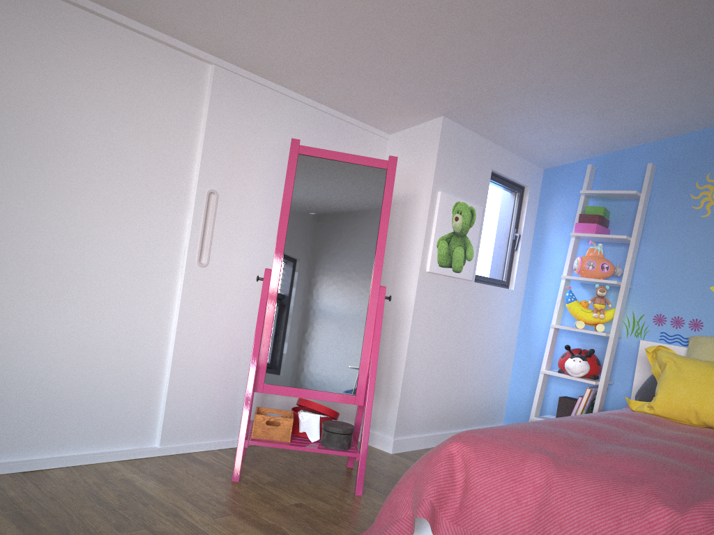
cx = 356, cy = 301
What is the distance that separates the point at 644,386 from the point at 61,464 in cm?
285

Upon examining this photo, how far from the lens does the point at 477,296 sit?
3.79 meters

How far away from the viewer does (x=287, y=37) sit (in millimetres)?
2530

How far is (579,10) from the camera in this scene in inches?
93.7

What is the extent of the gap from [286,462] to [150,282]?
1.04 m

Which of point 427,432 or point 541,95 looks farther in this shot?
point 427,432

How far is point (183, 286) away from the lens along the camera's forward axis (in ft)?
8.89

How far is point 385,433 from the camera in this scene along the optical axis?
3396 mm

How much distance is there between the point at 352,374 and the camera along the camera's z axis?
275cm

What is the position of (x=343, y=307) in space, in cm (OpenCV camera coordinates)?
(-6, 3, 276)

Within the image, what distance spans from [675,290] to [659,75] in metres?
1.28

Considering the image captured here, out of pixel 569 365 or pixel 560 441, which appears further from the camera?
pixel 569 365

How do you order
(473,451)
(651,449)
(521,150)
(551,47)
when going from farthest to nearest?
1. (521,150)
2. (551,47)
3. (651,449)
4. (473,451)

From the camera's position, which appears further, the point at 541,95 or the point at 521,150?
the point at 521,150

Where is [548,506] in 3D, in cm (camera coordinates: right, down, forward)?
(55, 59, 179)

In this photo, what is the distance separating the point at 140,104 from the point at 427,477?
1.82 metres

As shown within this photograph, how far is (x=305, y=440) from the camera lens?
2708 mm

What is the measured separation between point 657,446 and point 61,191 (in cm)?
236

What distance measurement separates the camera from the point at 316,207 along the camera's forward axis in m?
2.77

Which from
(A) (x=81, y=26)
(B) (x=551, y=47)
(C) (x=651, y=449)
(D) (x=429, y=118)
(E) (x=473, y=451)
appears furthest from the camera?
(D) (x=429, y=118)

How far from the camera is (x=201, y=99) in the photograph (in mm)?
2677

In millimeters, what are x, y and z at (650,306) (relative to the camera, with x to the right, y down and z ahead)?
(1744, 32, 3673)

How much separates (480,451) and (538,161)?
259 centimetres
